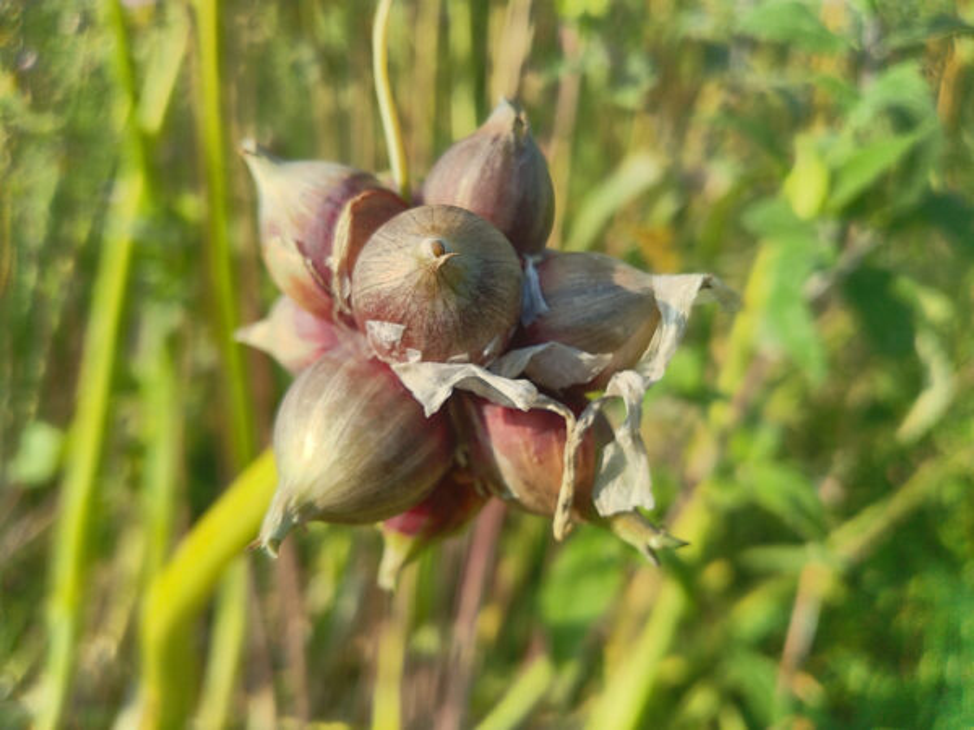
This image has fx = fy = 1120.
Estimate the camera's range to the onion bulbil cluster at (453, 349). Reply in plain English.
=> The camera is 12.9 centimeters from the onion bulbil cluster at (453, 349).
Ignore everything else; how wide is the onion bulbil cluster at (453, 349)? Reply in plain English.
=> I'd put it at 5.4 centimeters.
